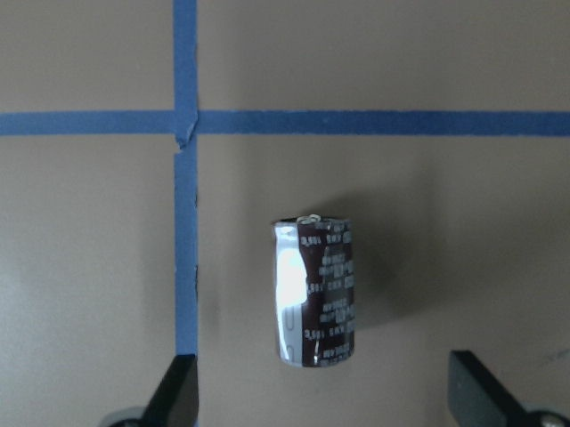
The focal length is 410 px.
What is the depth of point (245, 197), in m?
0.173
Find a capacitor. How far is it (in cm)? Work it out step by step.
Location: (313, 280)
Opposite edges: (275, 291), (353, 289)
Apparent span = sqrt((353 - 275)^2 + (291 - 289)^2) = 78 px
Actual span: about 2.8 cm
Distance = focal length * actual span / apparent span = 410 * 2.8 / 78 = 14.7 cm
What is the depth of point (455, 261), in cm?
16.7
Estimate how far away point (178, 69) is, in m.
0.172
